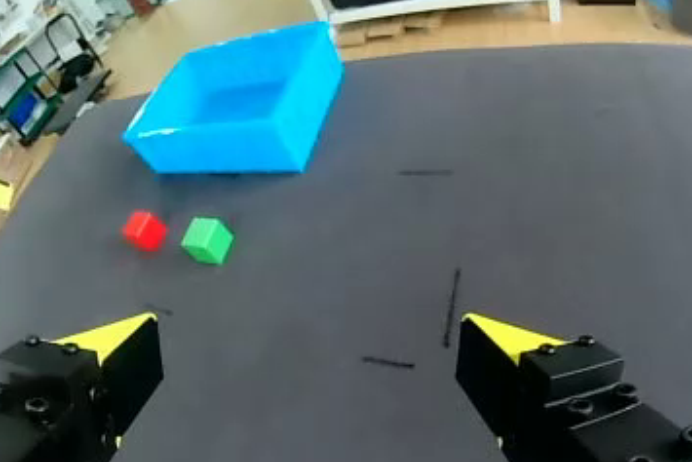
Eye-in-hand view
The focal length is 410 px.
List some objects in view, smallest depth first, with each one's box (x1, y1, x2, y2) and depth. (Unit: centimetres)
- green cube: [181, 216, 234, 265], 35.1 cm
- red cube: [123, 211, 168, 251], 40.0 cm
- blue plastic bin: [123, 21, 343, 173], 51.1 cm
- cardboard box: [366, 18, 404, 41], 186.0 cm
- cardboard box: [335, 25, 366, 47], 196.9 cm

